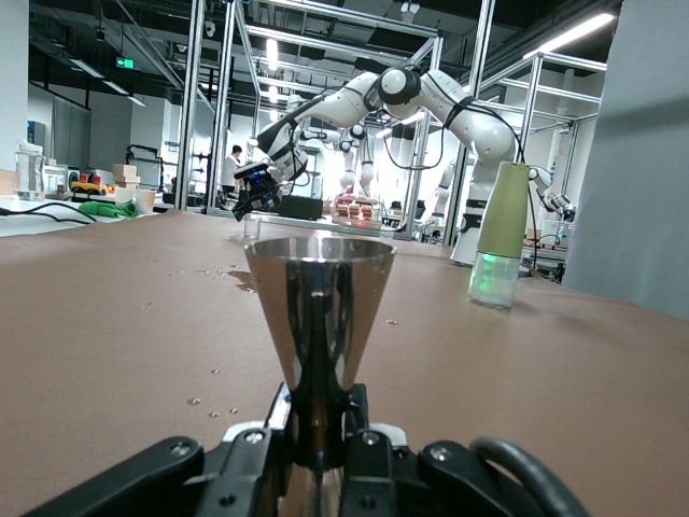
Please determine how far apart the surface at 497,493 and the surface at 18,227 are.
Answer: It's about 105.9 cm.
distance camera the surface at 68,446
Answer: Roughly 19.9 cm from the viewpoint.
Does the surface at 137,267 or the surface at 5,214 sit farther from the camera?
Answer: I think the surface at 5,214.
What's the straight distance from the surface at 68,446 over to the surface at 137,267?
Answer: Around 44.5 cm.
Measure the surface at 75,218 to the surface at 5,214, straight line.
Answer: About 18.2 cm.
